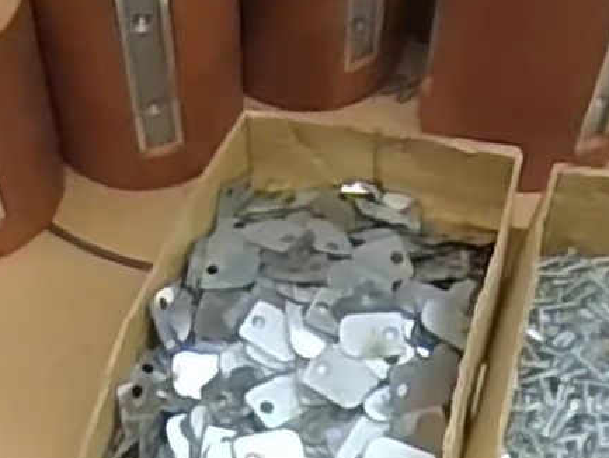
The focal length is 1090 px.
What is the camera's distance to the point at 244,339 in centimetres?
34.3

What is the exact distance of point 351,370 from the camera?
33.7 centimetres

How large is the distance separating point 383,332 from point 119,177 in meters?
0.138

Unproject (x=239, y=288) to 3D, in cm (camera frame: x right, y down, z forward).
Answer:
(-2.1, 1.9, 35.4)

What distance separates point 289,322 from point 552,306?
0.302 feet

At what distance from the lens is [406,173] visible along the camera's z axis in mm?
386

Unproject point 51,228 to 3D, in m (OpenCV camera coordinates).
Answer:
(-0.099, 0.000, 0.419)

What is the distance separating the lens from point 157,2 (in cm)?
36.8

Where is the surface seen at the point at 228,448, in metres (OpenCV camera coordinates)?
(-0.023, 0.066, 0.325)

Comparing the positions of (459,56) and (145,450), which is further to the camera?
(459,56)

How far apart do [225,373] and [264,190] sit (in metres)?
0.085

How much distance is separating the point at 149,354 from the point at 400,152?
0.365 feet

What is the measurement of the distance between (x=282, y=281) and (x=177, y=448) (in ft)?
0.216

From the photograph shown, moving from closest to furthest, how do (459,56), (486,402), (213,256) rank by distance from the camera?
(486,402) → (213,256) → (459,56)

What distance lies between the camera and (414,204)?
1.327 ft

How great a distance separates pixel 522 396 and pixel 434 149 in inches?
3.46

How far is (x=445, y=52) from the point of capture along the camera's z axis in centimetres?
41.8

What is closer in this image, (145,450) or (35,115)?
(145,450)

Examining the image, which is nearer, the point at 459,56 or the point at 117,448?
the point at 117,448

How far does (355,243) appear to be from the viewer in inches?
14.57

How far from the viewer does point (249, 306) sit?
13.67 inches

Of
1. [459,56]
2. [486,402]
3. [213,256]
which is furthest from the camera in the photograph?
[459,56]

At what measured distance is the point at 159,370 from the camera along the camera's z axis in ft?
1.104
